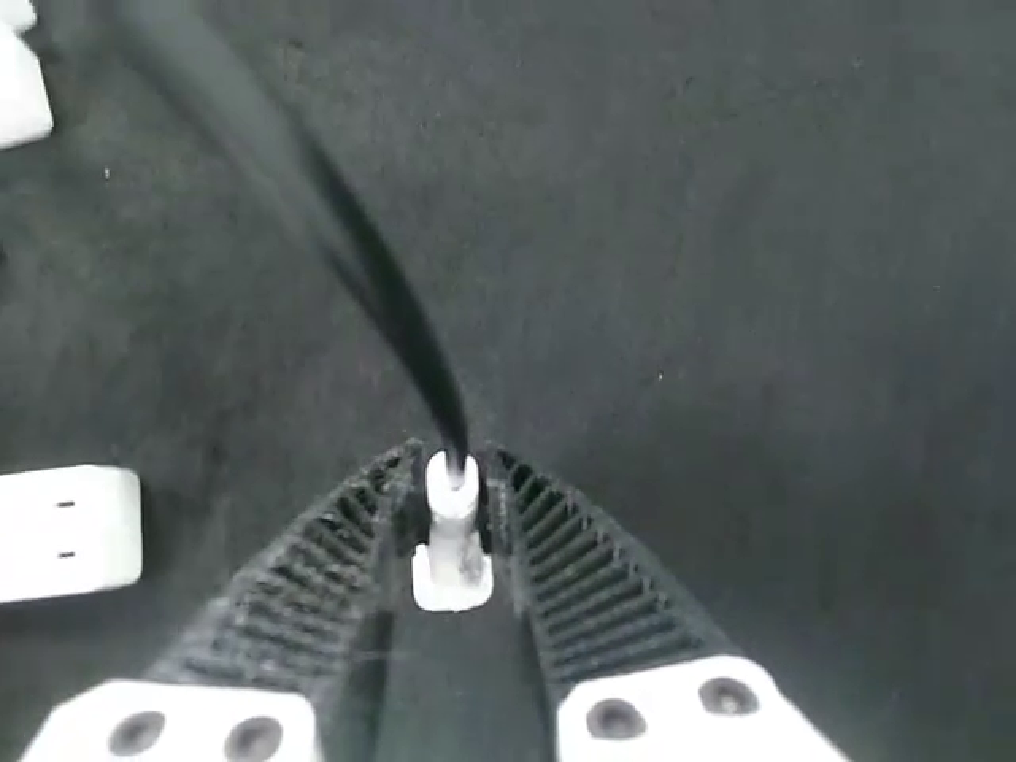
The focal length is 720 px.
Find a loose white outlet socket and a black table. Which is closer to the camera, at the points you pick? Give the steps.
Loose white outlet socket: at (64, 534), depth ≈ 17.0 cm
Black table: at (762, 237), depth ≈ 20.7 cm
Depths: 17.0 < 20.7
Answer: loose white outlet socket
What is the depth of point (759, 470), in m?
0.193
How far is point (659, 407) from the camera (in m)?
0.196
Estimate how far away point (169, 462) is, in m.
0.192
